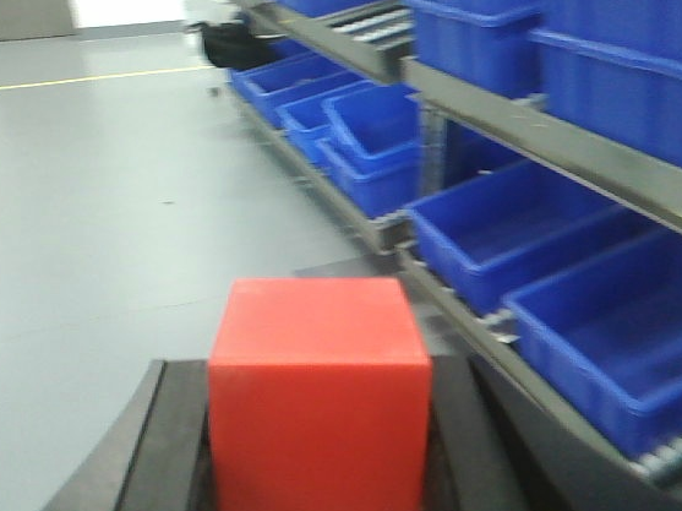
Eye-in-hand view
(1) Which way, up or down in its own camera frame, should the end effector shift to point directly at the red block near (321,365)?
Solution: Head up to aim at the red block near (321,365).
